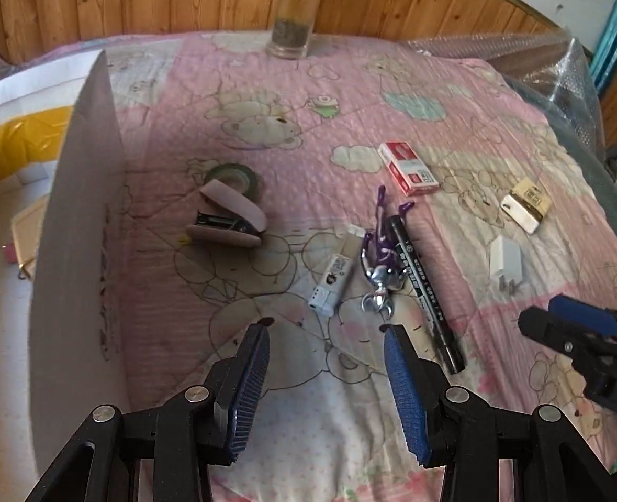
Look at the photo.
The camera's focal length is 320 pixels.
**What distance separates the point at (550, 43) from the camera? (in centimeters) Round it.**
53 cm

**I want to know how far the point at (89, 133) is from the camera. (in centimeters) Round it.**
15 cm

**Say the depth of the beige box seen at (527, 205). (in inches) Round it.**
12 in

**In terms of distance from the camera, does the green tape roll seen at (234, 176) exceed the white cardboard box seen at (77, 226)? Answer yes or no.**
Yes

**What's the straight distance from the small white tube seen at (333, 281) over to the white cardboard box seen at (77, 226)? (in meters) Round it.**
0.17 m

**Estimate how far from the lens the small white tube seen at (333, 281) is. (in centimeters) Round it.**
23 cm

